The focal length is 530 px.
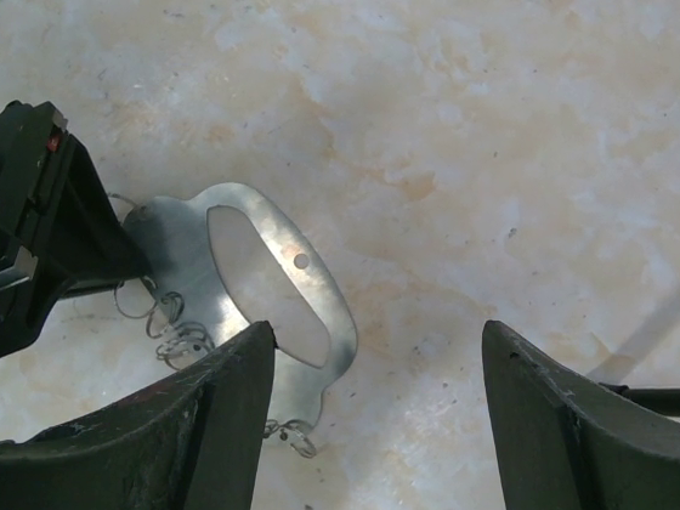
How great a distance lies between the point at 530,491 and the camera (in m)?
0.097

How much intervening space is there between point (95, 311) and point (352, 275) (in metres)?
0.138

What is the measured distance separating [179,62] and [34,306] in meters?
0.172

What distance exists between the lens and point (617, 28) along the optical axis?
0.948 feet

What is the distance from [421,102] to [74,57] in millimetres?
193

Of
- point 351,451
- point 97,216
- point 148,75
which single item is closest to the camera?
point 97,216

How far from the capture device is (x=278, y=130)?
0.294 m

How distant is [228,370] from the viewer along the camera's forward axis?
0.347 ft

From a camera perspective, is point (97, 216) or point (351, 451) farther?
point (351, 451)

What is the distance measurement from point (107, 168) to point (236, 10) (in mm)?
113

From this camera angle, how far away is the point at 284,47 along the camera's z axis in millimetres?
298

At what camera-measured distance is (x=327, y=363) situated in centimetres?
28.2

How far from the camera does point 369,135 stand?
0.291 meters

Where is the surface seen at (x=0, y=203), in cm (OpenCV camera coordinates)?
(-10.5, -1.6, 17.4)

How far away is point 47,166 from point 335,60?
0.535 feet

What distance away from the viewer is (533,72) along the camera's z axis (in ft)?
0.949

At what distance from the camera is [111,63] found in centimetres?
30.2

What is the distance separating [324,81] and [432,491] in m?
0.230

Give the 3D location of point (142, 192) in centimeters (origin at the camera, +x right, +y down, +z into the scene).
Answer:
(-10.5, -3.4, 29.5)

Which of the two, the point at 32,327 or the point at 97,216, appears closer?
the point at 32,327

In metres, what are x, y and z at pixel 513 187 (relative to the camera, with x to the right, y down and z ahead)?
(0.097, -0.037, 0.285)

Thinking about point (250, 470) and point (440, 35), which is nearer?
point (250, 470)

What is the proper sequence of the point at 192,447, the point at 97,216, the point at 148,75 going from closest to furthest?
1. the point at 192,447
2. the point at 97,216
3. the point at 148,75
